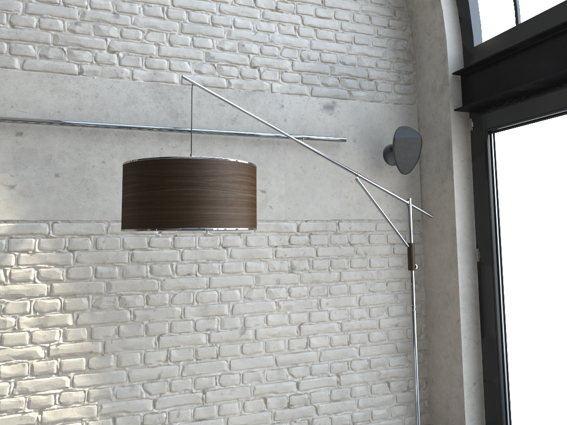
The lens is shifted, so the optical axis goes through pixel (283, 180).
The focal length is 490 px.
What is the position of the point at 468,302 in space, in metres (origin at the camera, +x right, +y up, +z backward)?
(1.12, -0.73, -2.95)

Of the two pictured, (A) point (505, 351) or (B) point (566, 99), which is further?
(A) point (505, 351)

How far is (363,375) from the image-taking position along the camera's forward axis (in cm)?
304

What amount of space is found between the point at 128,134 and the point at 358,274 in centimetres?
163

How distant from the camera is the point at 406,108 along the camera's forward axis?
3.35 metres

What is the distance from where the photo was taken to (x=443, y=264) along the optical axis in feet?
10.1

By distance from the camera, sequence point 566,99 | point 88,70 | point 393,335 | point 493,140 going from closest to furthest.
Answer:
point 566,99 < point 88,70 < point 493,140 < point 393,335

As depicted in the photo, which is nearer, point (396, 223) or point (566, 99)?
point (566, 99)

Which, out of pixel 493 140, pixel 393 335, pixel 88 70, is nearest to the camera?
pixel 88 70

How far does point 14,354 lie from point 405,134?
243 cm

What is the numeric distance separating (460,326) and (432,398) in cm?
59

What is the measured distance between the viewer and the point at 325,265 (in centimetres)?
303

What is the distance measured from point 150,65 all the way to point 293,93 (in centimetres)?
88

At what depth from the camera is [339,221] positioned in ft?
10.1

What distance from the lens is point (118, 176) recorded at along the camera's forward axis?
267cm

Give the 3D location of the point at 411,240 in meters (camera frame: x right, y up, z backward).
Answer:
(0.74, -0.34, -2.81)

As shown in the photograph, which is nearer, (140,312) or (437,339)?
(140,312)

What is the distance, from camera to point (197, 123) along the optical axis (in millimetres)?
2846

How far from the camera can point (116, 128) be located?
2.64 meters

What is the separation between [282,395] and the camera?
112 inches

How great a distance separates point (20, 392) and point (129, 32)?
1.96 metres

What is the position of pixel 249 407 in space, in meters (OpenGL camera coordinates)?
(-0.19, -1.28, -2.78)

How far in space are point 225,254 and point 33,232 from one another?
1009 millimetres
